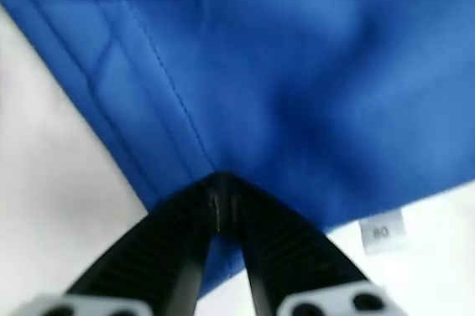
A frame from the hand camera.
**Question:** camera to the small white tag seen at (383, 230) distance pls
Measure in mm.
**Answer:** I'd estimate 140 mm.

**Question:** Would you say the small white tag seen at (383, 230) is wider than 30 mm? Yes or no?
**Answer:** No

